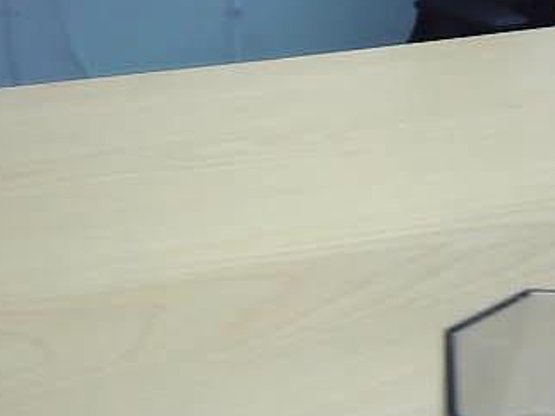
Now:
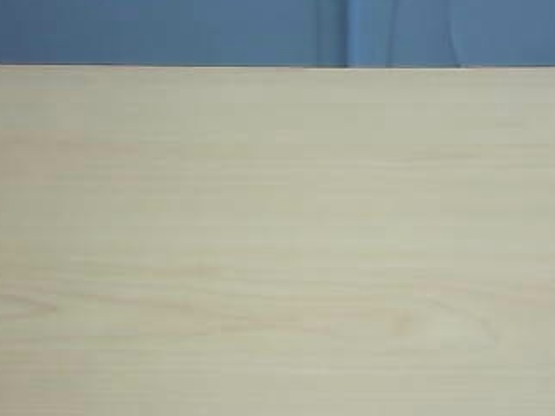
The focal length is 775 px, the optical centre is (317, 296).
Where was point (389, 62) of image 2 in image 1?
[15, 84]
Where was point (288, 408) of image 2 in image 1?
out of view
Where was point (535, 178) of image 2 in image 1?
[100, 187]
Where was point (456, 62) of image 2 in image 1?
[86, 76]
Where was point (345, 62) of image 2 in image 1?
out of view
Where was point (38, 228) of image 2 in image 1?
out of view
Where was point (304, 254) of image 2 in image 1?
out of view
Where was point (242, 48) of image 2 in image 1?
out of view
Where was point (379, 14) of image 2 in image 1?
out of view
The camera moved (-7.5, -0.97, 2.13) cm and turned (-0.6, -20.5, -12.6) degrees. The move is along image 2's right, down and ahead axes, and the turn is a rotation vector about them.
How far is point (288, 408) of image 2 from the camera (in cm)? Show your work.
Match in image 1: out of view, so can't triangulate
Depth by eye ≈ 31.9 cm
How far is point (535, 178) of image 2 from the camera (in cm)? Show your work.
Match in image 1: (100, 187)
Lens distortion: small
Corrected for the turn = (100, 187) rotated by (0.6, 20.5, 12.6) degrees = (410, 168)
Shift in x = 410 - 535 = -125 px
Pixels from centre = 410 - 317 = 93 px
Depth = (focal length * move right - pixels from centre * move ahead) / shift = (775 * (-7.5) - 93 * 2.13) / (-125) = (-5812.5 - 198.09) / (-125) = -6010.59 / (-125) = 48.1 cm
